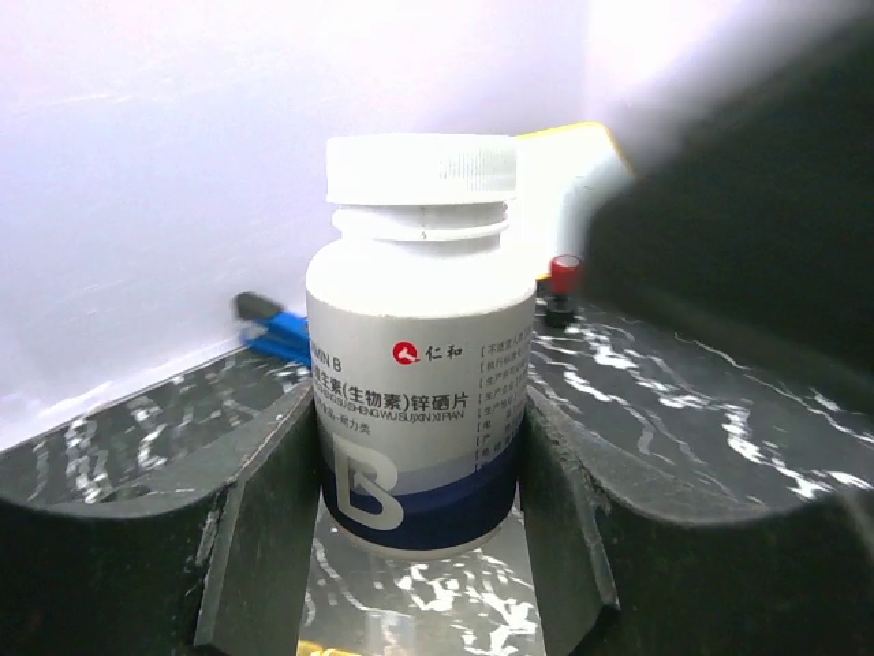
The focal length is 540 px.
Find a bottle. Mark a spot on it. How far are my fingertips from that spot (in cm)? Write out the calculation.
Where the fingertips would meet: at (420, 399), depth ≈ 14.9 cm
Bottle: at (419, 306), depth ≈ 9.7 cm
Ahead = object depth − fingertip depth = 9.7 − 14.9 = -5.2 cm
Right of the fingertips ≈ 0.1 cm
Down from the fingertips ≈ -2.3 cm
Straight-line distance = √(ahead² + right² + down²) = √((-5.2)² + 0.1² + (-2.3)²) = 5.7 cm
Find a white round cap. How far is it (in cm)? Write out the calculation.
Location: (374, 170)
Edge pixels: (328, 170), (515, 170)
Size in pixels = 515 − 328 = 187 px
True size ≈ 3.6 cm
Depth = focal length × true size / size in pixels = 540 × 3.6 / 187 = 10.4 cm
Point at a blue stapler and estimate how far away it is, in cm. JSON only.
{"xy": [277, 334], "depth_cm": 60.1}
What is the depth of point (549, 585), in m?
0.105
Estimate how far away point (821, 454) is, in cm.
43.8
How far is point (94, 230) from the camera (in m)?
0.526
